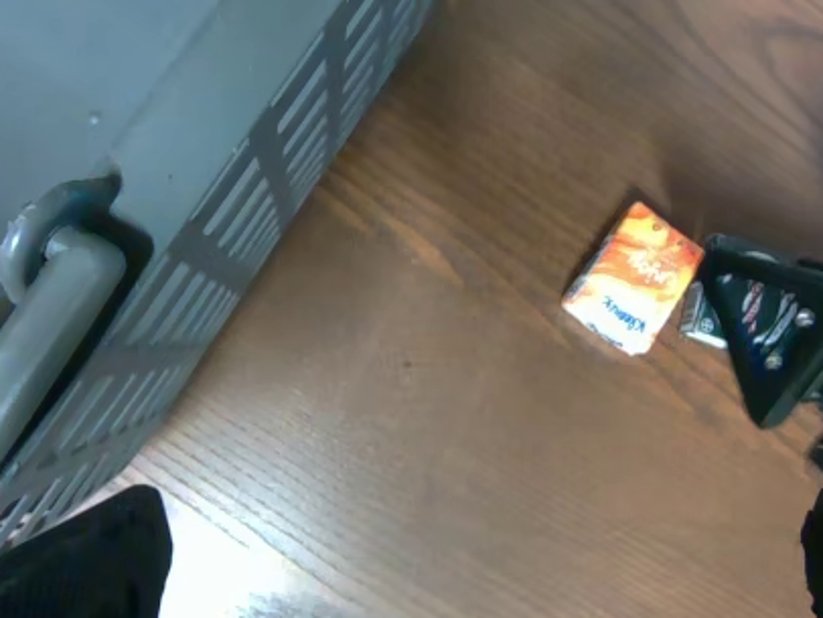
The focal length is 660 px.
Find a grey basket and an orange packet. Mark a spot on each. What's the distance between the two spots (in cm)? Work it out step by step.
Grey basket: at (288, 37), depth ≈ 18.1 cm
Orange packet: at (623, 298), depth ≈ 36.8 cm
Offset across the image ≈ 15.1 cm
Depth offset = 36.8 - 18.1 = 18.7 cm
Total distance = √(offset across the image² + depth offset²) = √(15.1² + 18.7²) = 24.0 cm
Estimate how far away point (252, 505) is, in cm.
35.2
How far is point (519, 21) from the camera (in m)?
0.414
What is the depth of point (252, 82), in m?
0.178
